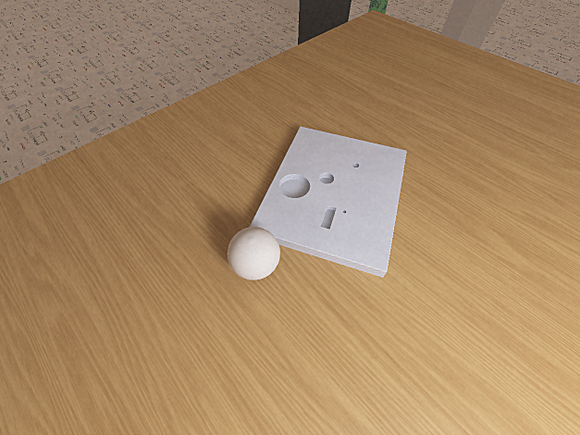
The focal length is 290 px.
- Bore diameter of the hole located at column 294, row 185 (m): 0.042
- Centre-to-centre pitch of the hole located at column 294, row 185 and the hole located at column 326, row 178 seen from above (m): 0.046
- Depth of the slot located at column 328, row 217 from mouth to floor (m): 0.007
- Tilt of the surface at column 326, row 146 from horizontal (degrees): 0
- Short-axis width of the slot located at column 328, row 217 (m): 0.011
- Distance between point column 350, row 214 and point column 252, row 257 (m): 0.142
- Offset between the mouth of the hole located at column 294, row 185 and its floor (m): 0.011
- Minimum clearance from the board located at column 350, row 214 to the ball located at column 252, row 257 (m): 0.008
